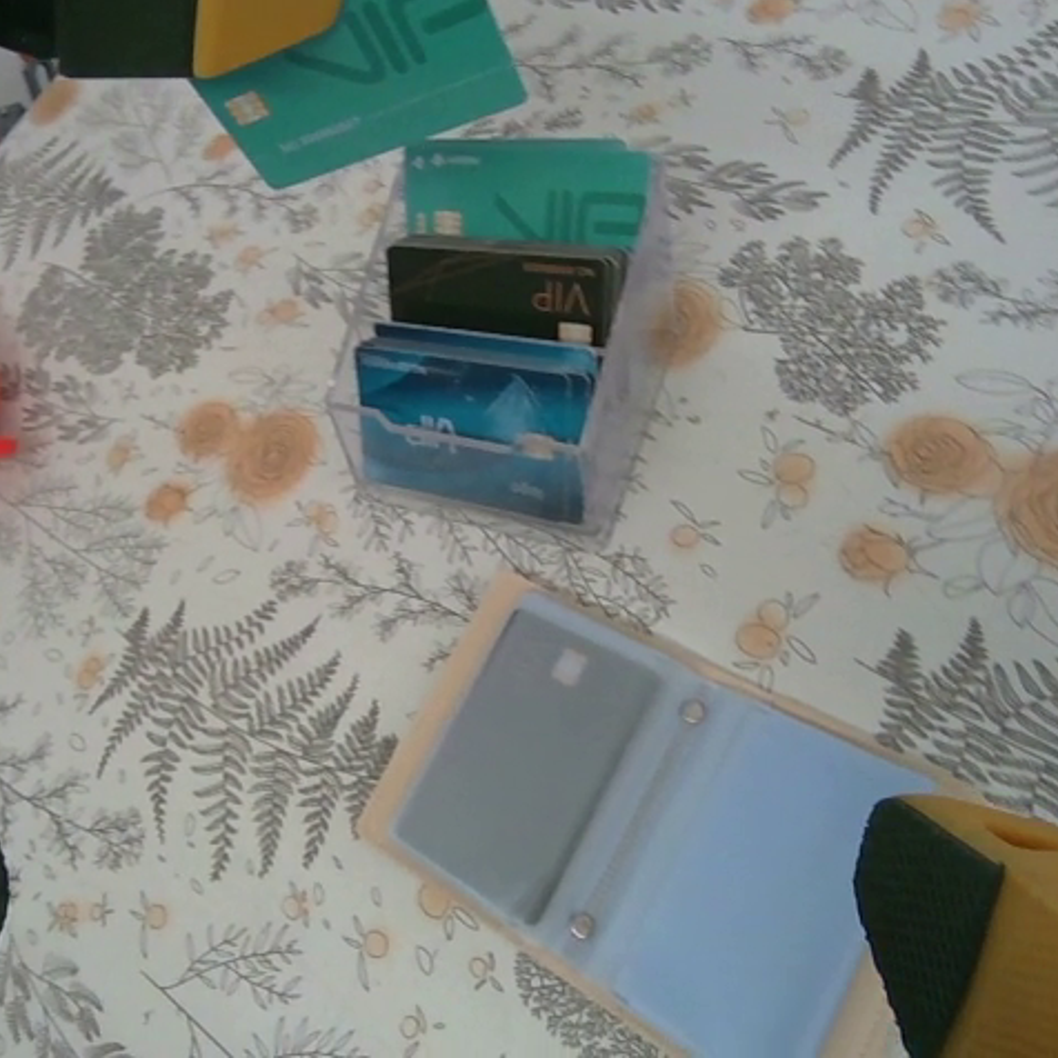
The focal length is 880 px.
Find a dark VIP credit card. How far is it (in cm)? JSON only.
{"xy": [476, 285], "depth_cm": 30.6}
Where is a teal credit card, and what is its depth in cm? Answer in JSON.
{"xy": [501, 190], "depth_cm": 31.0}
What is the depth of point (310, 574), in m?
0.353
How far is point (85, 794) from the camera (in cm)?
35.2
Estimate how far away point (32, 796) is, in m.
0.362
